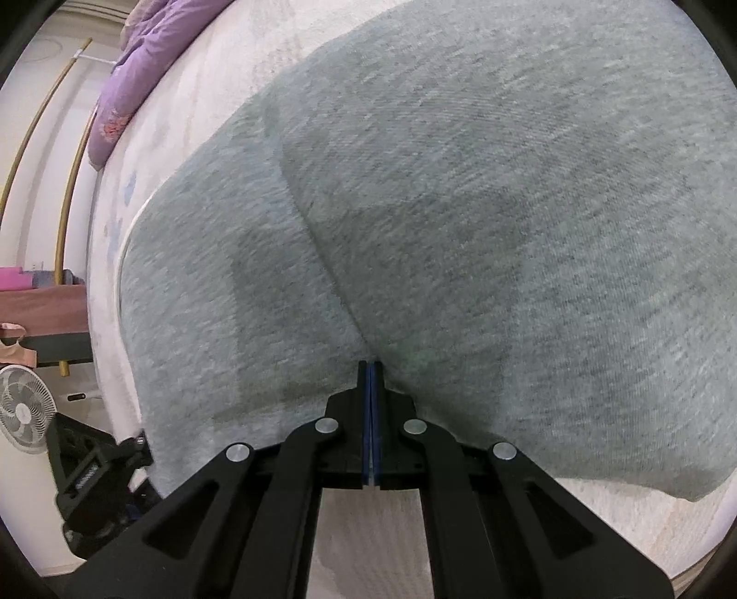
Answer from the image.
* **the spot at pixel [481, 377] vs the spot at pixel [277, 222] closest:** The spot at pixel [481, 377].
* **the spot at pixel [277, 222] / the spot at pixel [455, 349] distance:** 9.9 cm.
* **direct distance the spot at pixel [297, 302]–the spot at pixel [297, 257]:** 2.1 cm.
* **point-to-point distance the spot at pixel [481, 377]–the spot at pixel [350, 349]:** 5.8 cm.
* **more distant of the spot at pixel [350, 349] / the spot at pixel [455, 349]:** The spot at pixel [350, 349].
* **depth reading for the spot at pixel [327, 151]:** 11.5 cm.
